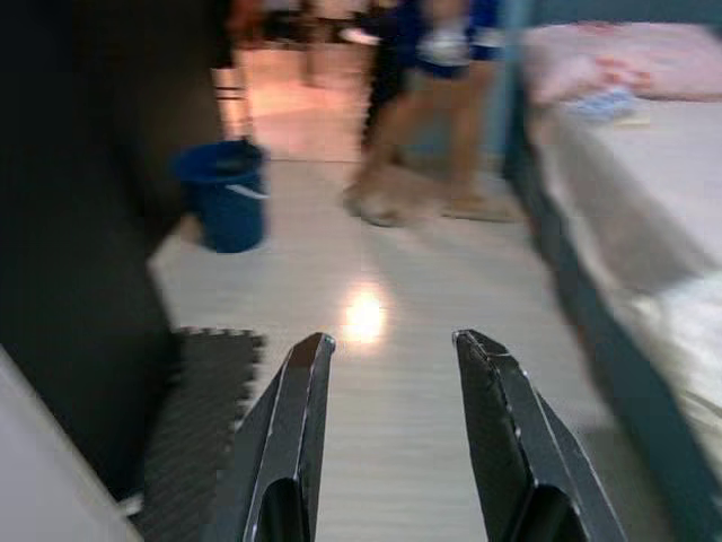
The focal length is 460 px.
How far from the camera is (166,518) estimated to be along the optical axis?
2.812 feet

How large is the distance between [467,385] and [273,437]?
45 millimetres

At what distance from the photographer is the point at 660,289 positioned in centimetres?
85.9

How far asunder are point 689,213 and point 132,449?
1142 mm

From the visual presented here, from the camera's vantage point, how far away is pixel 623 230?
38.90 inches

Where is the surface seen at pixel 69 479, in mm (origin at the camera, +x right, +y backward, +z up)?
(-338, -525, -235)

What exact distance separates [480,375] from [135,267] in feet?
2.963

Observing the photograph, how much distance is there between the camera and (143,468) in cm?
91.9

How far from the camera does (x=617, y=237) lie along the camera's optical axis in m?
1.006

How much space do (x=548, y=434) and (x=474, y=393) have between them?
0.022 metres

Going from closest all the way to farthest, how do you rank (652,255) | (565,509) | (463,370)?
(565,509)
(463,370)
(652,255)

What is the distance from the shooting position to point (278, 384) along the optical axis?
0.085 m

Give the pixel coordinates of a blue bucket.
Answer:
[225,195]

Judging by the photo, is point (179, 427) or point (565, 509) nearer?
point (565, 509)

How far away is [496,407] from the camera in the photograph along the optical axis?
0.082 m

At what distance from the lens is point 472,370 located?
9.6cm

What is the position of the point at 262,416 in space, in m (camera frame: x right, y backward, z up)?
(-0.017, -0.077, -0.024)

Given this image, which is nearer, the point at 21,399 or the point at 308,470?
the point at 308,470
